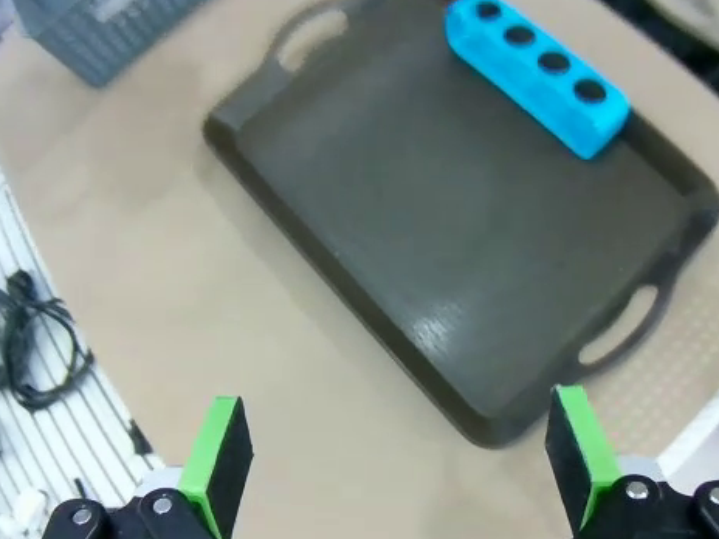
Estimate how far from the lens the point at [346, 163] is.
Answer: 19.1 inches from the camera.
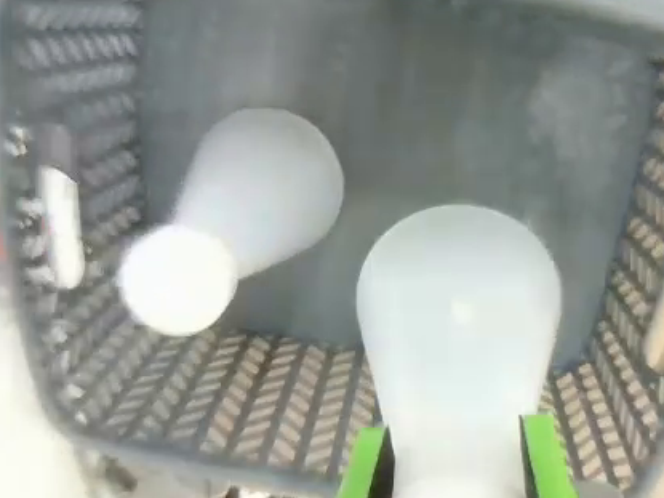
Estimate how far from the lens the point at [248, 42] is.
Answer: 11.7 inches from the camera.
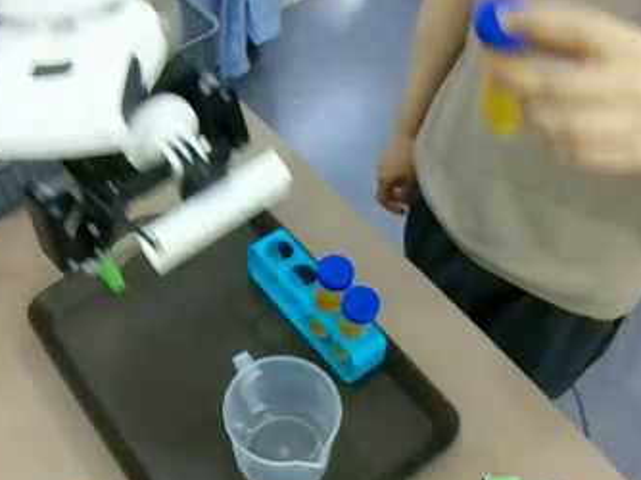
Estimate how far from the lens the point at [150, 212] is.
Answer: 31.9 inches from the camera.
